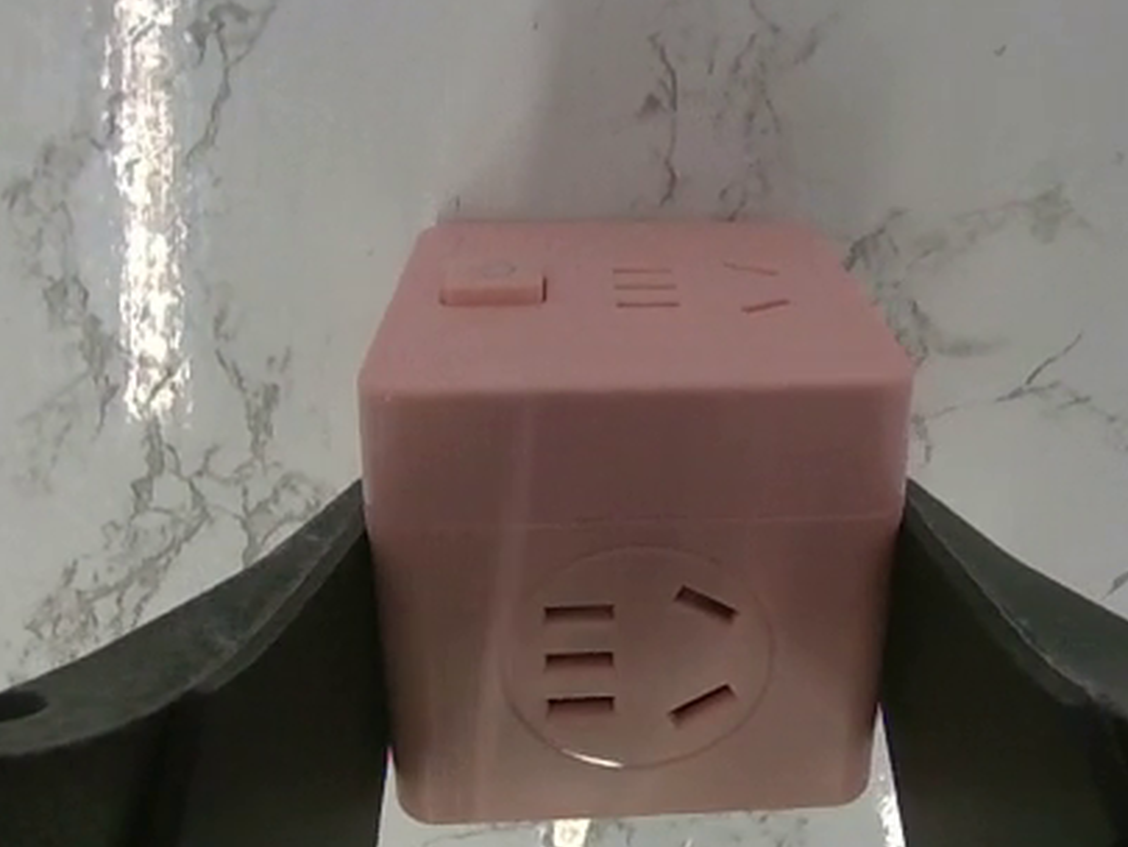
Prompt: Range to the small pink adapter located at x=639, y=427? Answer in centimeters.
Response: about 11.0 cm

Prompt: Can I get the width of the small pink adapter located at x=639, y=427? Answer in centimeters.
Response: about 5.6 cm

